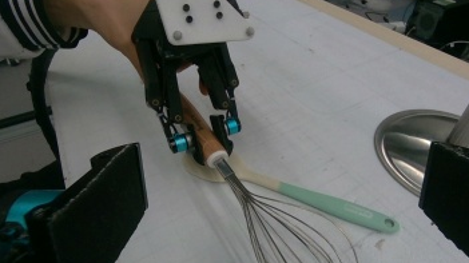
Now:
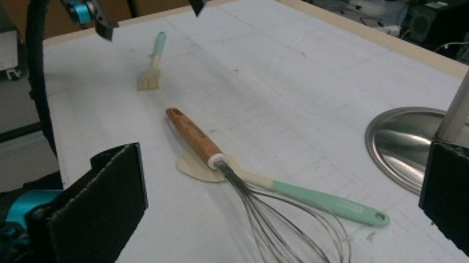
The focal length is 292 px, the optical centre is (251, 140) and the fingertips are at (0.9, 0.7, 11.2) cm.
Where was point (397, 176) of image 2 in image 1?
[407, 182]
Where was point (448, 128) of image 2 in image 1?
[461, 134]
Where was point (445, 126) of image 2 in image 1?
[458, 131]
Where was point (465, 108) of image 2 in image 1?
out of view
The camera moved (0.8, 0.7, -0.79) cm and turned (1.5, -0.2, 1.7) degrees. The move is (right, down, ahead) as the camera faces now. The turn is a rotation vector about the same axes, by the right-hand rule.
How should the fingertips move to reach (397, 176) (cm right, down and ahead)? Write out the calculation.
In image 1: (407, 182)
Lens distortion: small
Without the rotation = (407, 182) rotated by (-1.5, 0.2, -1.7) degrees = (410, 185)
Shift in x = 410 - 397 = 13 px
Pixels from centre = 410 - 251 = 159 px
Depth = (focal length * move right - pixels from centre * move ahead) / shift = (292 * 0.8 - 159 * (-0.79)) / 13 = (233.6 - (-125.61)) / 13 = 359.21 / 13 = 27.6 cm
Right of the camera ≈ 13.9 cm
Down from the camera ≈ 3.5 cm
Offset = (right, down, depth) - fingertips = (13.9, 3.5, 27.6) - (0.9, 0.7, 11.2) = (13.0, 2.8, 16.4) cm
Would closing now pinch that exact spot? no
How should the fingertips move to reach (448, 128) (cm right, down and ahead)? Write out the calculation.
In image 1: (461, 134)
Lens distortion: small
Without the rotation = (461, 134) rotated by (-1.5, 0.2, -1.7) degrees = (462, 135)
Shift in x = 462 - 448 = 14 px
Pixels from centre = 462 - 251 = 211 px
Depth = (focal length * move right - pixels from centre * move ahead) / shift = (292 * 0.8 - 211 * (-0.79)) / 14 = (233.6 - (-166.69)) / 14 = 400.29 / 14 = 28.6 cm
Right of the camera ≈ 19.5 cm
Down from the camera ≈ -1.2 cm
Offset = (right, down, depth) - fingertips = (19.5, -1.2, 28.6) - (0.9, 0.7, 11.2) = (18.6, -1.9, 17.4) cm
Would closing now pinch that exact spot? no
